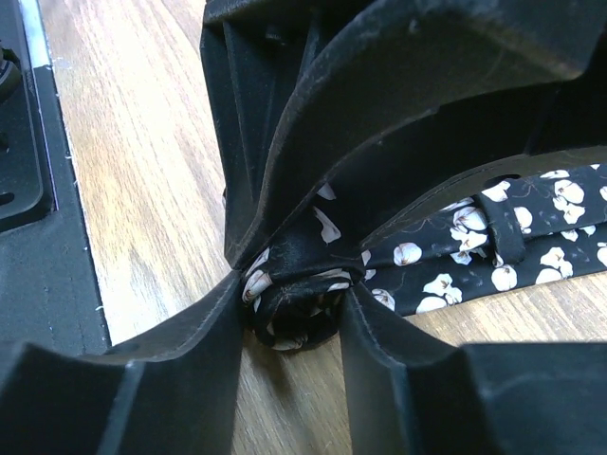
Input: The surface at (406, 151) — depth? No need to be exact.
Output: The camera is 10 centimetres from the surface at (406, 151).
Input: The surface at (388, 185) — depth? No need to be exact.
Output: The camera is 11 centimetres from the surface at (388, 185).
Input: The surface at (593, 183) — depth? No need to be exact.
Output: The camera is 17 centimetres from the surface at (593, 183).
